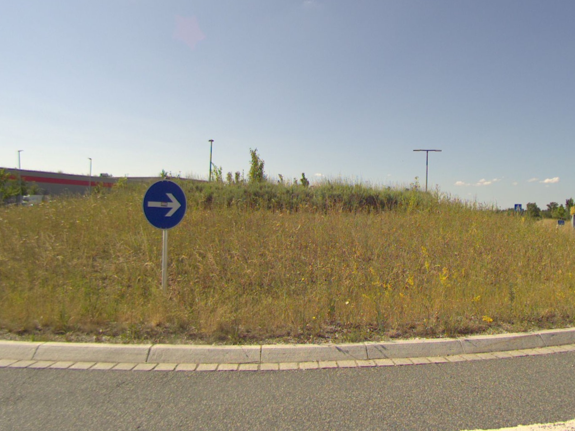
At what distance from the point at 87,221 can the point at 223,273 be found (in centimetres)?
349

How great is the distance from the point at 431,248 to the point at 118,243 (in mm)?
5888

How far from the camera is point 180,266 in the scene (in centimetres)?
726

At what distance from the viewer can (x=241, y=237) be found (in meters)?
8.42

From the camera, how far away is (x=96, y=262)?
25.3ft

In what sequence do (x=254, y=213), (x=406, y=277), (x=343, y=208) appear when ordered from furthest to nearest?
(x=343, y=208) → (x=254, y=213) → (x=406, y=277)

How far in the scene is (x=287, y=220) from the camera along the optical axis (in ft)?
31.3

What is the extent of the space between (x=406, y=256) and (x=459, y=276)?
1277mm

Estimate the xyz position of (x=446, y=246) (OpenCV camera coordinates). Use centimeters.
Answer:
(308, 58, 834)

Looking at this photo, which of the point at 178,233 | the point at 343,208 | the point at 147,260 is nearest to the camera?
the point at 147,260

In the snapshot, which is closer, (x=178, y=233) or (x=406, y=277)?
(x=406, y=277)

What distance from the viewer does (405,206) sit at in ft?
39.3

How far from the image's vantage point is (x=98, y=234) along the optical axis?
8.42 meters

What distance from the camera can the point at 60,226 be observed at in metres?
9.02

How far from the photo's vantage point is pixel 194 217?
954 centimetres

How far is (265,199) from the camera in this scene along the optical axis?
11.7 meters

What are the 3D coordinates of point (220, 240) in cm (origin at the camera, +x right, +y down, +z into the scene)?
(-114, 42, 794)

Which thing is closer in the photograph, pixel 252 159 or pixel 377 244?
pixel 377 244

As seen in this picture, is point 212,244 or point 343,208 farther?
point 343,208

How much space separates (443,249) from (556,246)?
9.58ft

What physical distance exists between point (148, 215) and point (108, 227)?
4.58 metres

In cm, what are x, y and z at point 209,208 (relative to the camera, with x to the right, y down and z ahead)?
(-182, -16, 1082)

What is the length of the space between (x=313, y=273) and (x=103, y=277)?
3.29 m
